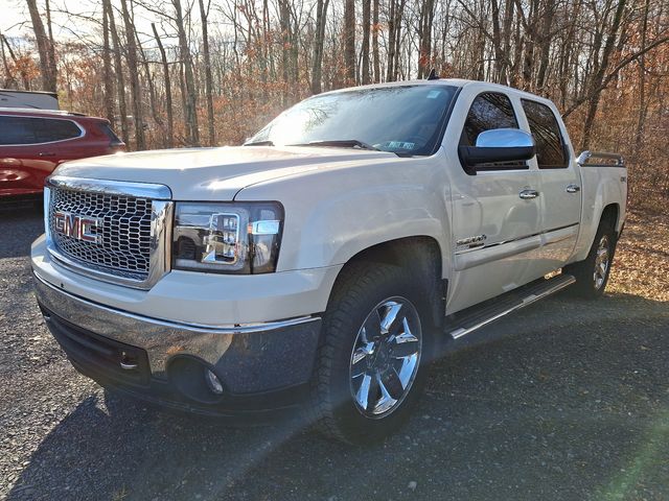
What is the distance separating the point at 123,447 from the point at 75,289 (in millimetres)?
851

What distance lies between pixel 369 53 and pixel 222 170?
17.7 metres

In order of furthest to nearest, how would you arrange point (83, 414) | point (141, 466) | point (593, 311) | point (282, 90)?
point (282, 90) > point (593, 311) > point (83, 414) > point (141, 466)

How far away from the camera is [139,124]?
18781 millimetres

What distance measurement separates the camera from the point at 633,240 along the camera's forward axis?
9.40m

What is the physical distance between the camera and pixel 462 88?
3297 millimetres

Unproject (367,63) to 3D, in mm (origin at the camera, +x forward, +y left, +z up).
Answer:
(17109, -1126, 6415)

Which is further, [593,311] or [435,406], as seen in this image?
[593,311]

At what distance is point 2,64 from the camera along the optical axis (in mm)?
28328

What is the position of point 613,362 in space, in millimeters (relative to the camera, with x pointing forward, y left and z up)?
(3648, -2031, -819)

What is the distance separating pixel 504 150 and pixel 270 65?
59.2 feet

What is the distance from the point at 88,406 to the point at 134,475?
783 millimetres

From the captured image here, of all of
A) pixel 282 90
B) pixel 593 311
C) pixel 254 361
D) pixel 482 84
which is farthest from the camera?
pixel 282 90

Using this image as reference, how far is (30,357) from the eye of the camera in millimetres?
3492

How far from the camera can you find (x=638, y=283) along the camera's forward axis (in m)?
6.55

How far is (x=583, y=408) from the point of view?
2951 millimetres

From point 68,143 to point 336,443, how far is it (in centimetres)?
847

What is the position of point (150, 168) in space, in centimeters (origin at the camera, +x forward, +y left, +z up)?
(213, 79, 35)

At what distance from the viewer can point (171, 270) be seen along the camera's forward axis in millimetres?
1966

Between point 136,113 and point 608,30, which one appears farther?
point 136,113

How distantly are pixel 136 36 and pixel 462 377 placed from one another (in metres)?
18.4

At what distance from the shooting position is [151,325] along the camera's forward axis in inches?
76.9
